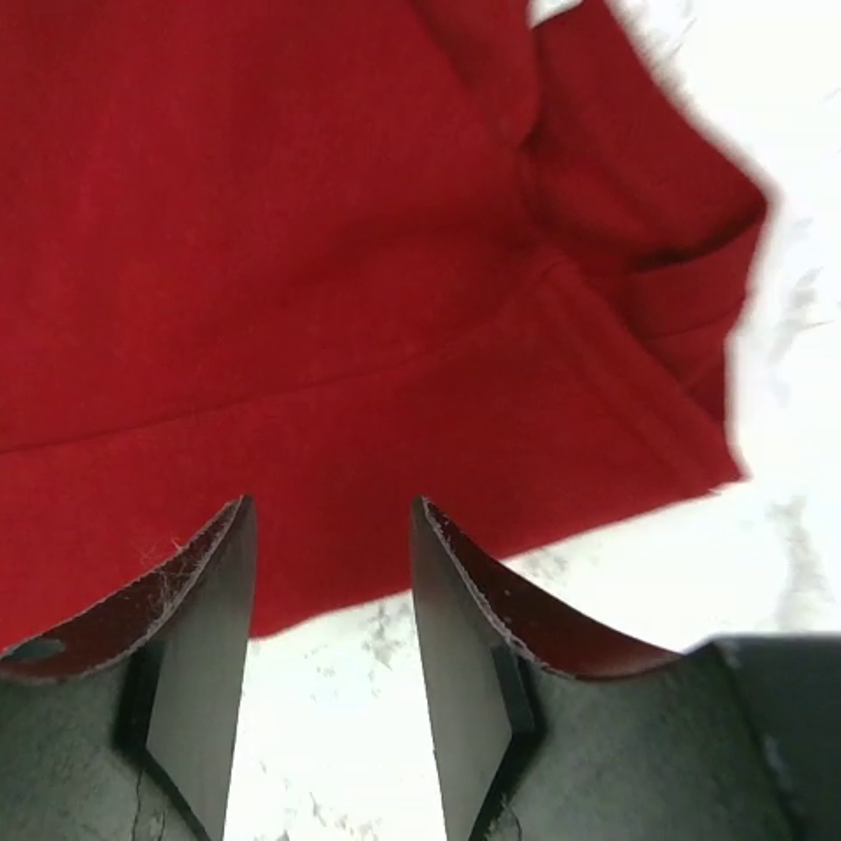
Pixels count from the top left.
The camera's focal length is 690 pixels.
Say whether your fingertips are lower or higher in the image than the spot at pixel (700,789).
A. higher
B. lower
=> A.
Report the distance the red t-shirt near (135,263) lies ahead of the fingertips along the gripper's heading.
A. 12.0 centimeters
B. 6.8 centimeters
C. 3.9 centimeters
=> B.
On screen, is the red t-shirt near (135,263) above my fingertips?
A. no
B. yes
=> B.
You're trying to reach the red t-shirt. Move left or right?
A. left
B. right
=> A.
